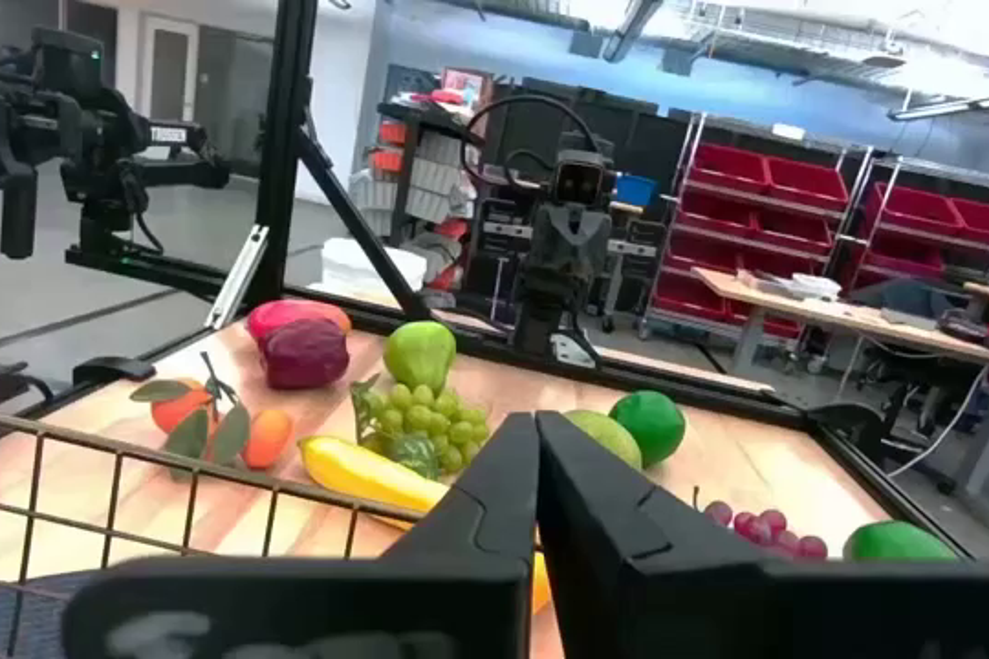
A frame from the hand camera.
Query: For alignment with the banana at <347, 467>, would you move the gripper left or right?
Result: Left
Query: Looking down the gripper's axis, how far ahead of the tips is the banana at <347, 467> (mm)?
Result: Approximately 251 mm
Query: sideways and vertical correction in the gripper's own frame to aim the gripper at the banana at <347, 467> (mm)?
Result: Left: 98 mm and down: 173 mm
